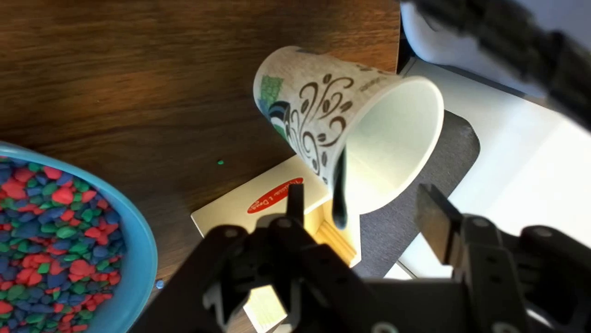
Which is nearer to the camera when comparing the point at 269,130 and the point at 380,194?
the point at 380,194

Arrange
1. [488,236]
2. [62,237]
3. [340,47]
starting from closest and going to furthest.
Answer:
[488,236], [62,237], [340,47]

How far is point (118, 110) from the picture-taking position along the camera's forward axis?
0.682 feet

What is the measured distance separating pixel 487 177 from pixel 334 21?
4.704 feet

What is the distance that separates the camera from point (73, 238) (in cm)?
18.7

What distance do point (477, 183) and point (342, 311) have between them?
5.229 ft

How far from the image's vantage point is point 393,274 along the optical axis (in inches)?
61.79

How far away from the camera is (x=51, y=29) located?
0.17 meters

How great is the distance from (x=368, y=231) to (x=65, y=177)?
4.077ft

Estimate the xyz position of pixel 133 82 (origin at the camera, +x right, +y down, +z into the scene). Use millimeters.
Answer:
(-99, -51, 204)

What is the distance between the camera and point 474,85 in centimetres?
153.9

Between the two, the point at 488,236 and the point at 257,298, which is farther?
the point at 257,298

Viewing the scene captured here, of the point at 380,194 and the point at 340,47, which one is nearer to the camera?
the point at 380,194

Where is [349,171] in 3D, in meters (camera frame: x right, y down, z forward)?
(0.036, 0.002, 0.235)

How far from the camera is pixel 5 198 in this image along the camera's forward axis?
0.17 metres

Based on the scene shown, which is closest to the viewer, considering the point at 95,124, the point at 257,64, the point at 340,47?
the point at 95,124

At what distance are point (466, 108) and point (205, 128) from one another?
1.56 m

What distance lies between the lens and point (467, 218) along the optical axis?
0.423ft

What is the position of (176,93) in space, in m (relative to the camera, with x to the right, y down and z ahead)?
(-0.080, -0.049, 0.223)

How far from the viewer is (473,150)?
4.269 ft

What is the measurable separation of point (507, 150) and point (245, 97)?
1.50 meters

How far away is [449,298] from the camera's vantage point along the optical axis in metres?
0.09

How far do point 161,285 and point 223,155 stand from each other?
0.13 m
